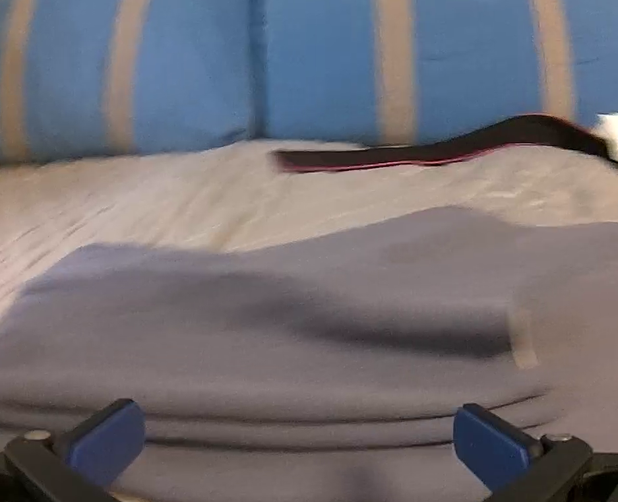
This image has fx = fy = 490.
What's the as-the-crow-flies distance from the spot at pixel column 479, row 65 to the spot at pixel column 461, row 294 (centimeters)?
46.2

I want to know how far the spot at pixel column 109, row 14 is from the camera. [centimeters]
64.2

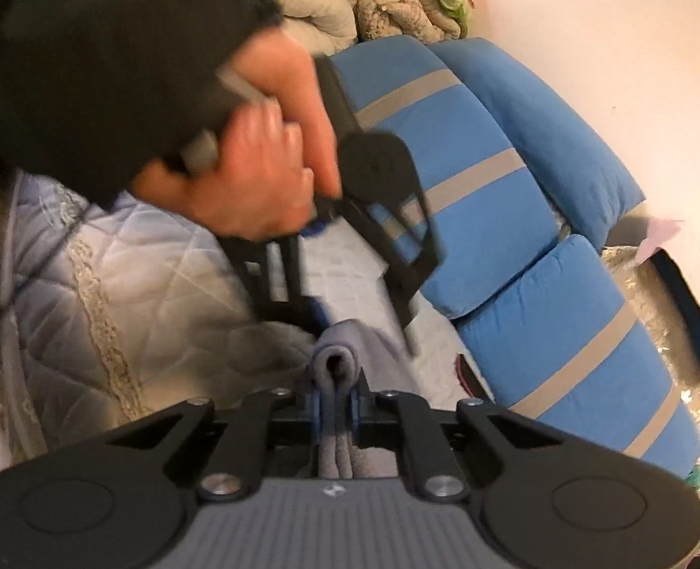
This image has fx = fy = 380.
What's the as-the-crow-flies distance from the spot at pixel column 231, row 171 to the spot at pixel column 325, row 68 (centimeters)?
10.4

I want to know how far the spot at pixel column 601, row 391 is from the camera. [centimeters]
53.9

